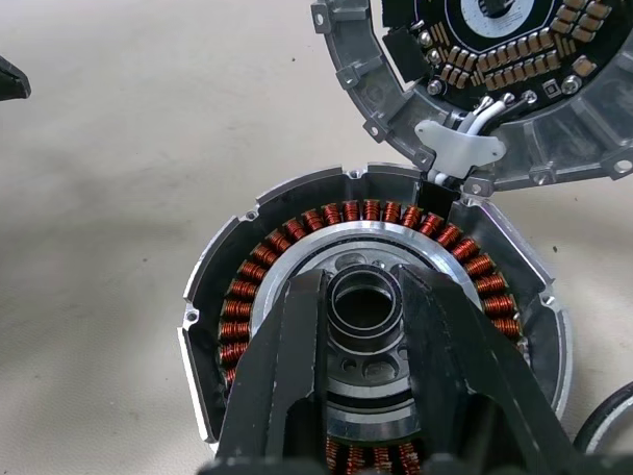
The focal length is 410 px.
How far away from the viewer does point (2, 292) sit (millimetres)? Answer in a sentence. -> The distance from the camera to point (2, 292) is 151 millimetres.
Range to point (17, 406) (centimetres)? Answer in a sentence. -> Point (17, 406) appears at a camera distance of 12 centimetres.
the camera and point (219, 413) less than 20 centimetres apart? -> Yes
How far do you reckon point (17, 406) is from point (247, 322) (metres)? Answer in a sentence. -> A string stretched from point (17, 406) to point (247, 322) would measure 0.08 metres.
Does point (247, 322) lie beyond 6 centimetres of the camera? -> Yes
